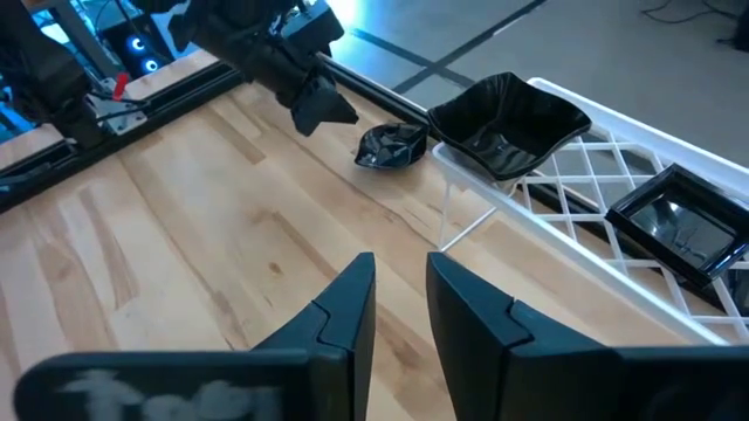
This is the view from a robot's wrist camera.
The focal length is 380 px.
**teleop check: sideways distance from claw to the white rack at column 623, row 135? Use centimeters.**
18.8 centimeters right

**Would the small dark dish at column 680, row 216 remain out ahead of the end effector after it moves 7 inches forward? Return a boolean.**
false

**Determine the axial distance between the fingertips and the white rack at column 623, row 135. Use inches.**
8.1 inches

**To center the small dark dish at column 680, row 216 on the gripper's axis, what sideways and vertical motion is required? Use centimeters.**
18.2 centimeters right, 3.3 centimeters down

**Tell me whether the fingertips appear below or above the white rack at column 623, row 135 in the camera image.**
below

